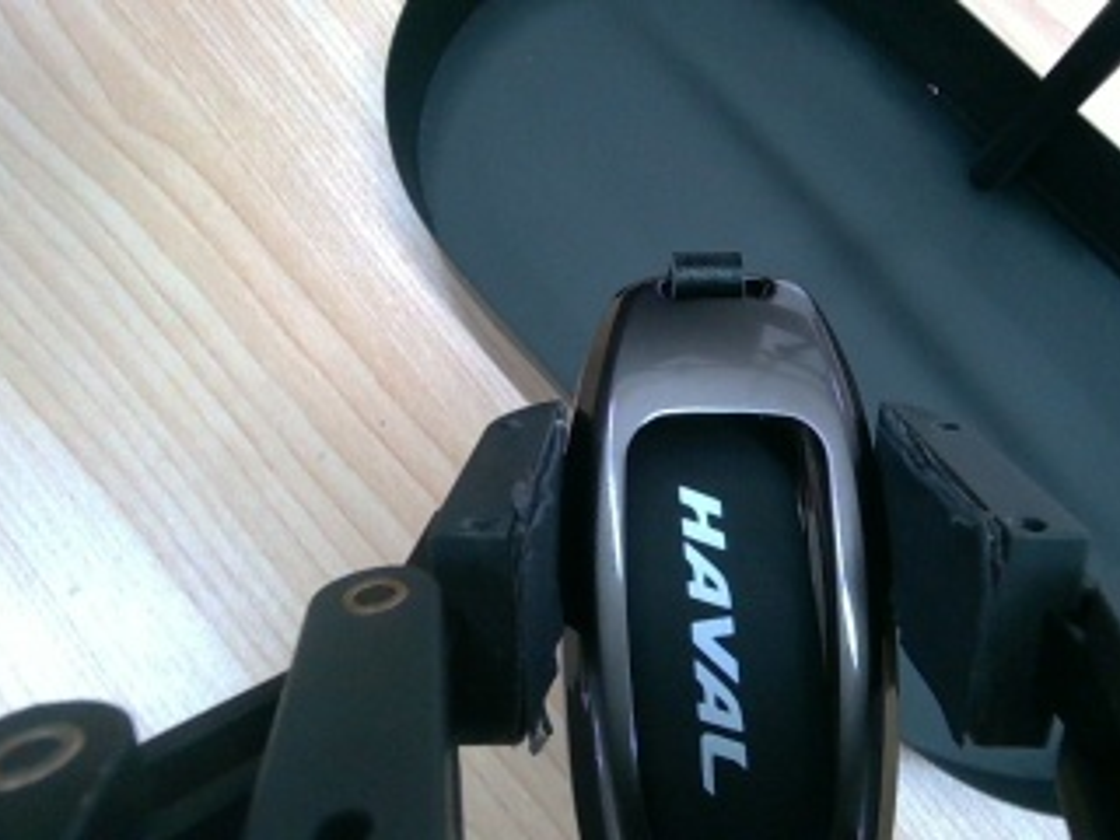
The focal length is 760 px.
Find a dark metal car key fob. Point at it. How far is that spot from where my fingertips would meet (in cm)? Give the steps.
Where the fingertips would meet: pixel (717, 463), depth: about 11.2 cm
Dark metal car key fob: pixel (726, 610), depth: about 8.3 cm
Ahead = object depth - fingertip depth = 8.3 - 11.2 = -2.9 cm
Right of the fingertips: about -0.1 cm
Down from the fingertips: about 1.4 cm
Straight-line distance = sqrt(ahead^2 + right^2 + down^2) = sqrt((-2.9)^2 + (-0.1)^2 + 1.4^2) = 3.2 cm
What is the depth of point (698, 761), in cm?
8.1
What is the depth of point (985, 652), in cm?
7.0
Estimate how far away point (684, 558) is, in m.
0.084
